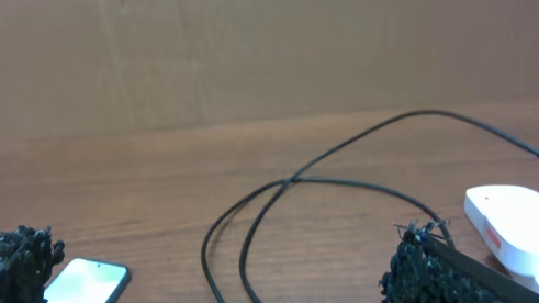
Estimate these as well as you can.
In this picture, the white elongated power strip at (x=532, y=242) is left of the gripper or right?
right
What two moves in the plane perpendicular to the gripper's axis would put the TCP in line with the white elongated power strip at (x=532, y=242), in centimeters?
right 21.7, down 11.4
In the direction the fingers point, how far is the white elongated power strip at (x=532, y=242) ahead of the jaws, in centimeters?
12.0
